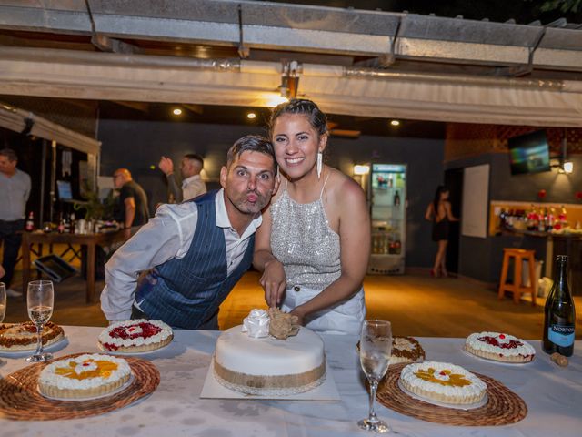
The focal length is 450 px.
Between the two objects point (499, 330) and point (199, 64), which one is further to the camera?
point (499, 330)

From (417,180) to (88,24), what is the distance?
9585mm

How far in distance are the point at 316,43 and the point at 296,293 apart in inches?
65.4

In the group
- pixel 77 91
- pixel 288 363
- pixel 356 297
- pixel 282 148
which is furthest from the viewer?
pixel 77 91

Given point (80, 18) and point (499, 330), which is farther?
point (499, 330)

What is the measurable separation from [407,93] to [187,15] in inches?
59.4

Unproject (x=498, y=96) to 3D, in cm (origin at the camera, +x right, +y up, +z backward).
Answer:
(141, 83, -308)

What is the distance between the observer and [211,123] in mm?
11180

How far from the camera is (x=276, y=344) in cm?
145

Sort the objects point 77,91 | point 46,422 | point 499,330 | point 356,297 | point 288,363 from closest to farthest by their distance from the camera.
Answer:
point 46,422
point 288,363
point 356,297
point 77,91
point 499,330

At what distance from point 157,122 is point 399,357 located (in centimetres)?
1058

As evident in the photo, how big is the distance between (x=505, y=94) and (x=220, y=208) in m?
2.19

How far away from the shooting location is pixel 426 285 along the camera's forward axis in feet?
29.5

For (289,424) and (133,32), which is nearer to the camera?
(289,424)

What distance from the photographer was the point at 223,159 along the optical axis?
1116cm

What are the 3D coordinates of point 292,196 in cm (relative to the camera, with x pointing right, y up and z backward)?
(1, 12, -240)

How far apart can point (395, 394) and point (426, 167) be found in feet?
34.9

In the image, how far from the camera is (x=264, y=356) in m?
1.34

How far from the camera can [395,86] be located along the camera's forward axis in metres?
3.00

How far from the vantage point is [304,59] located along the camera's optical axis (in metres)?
3.56

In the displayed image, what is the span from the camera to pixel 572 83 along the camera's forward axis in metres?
3.08

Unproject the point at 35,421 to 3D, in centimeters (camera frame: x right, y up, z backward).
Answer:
(-64, -51, -113)

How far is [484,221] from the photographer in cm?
922
